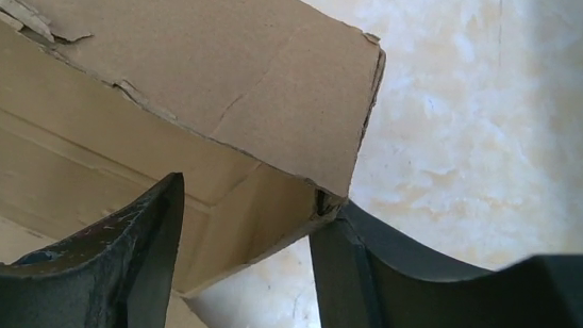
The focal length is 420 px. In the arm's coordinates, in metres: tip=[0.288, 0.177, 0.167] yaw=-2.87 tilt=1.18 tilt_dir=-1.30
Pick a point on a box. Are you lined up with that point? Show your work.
Box: at (176, 53)
Where the gripper would land if lowered straight down: (240, 187)
Gap right in the picture: about -0.017 m
Gap up in the picture: about 0.022 m
Picture right, in the arm's axes = (cos(yaw), sin(yaw)) = (cos(-2.87), sin(-2.87)) = (-0.963, -0.268)
Picture up, in the arm's axes = (-sin(yaw), cos(yaw)) = (0.268, -0.963)
Move = gap right * picture right + gap up * picture up = -0.017 * (-0.963, -0.268) + 0.022 * (0.268, -0.963) = (0.022, -0.017) m
Goal = tip + move = (0.288, 0.177) + (0.022, -0.017) = (0.310, 0.160) m
Length of the move = sqrt(0.022^2 + (-0.017)^2) = 0.028 m
Lined up (within 0.02 m)? 0.028 >= 0.02, so no
